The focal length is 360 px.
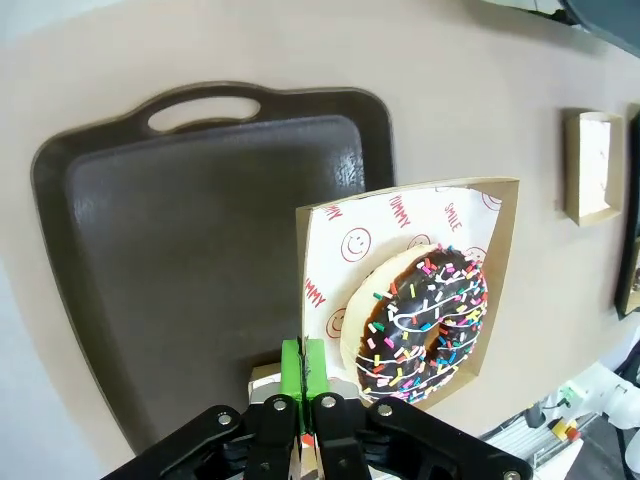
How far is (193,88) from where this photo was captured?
0.726 ft

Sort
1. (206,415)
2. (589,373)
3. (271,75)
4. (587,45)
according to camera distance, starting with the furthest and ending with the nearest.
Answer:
1. (589,373)
2. (587,45)
3. (271,75)
4. (206,415)

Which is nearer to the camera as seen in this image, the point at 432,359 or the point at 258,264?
the point at 432,359

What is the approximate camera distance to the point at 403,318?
0.520 feet

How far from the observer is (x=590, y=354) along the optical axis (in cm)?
54.2

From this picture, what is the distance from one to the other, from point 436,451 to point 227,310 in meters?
0.253

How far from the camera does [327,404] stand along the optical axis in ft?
0.322

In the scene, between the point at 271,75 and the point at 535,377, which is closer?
the point at 271,75

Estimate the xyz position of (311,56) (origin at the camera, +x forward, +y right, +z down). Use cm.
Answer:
(27.4, -0.2, -15.9)

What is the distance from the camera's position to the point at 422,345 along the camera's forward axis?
175 mm

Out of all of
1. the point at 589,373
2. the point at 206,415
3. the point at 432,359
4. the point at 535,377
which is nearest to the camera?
the point at 206,415

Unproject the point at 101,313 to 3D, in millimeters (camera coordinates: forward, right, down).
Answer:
(276, -185, 58)

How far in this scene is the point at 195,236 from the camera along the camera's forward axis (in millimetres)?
283

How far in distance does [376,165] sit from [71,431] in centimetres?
41.8

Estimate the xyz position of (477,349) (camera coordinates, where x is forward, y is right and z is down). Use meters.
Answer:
(0.225, 0.112, 0.070)

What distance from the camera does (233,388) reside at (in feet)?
1.083

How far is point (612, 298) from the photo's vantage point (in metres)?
0.513

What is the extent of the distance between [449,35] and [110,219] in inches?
13.95

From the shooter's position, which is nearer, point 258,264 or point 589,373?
point 258,264

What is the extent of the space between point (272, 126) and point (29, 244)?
0.768 feet

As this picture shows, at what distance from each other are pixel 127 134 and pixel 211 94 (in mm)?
73

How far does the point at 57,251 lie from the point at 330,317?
0.740 ft

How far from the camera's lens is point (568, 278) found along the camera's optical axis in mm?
445
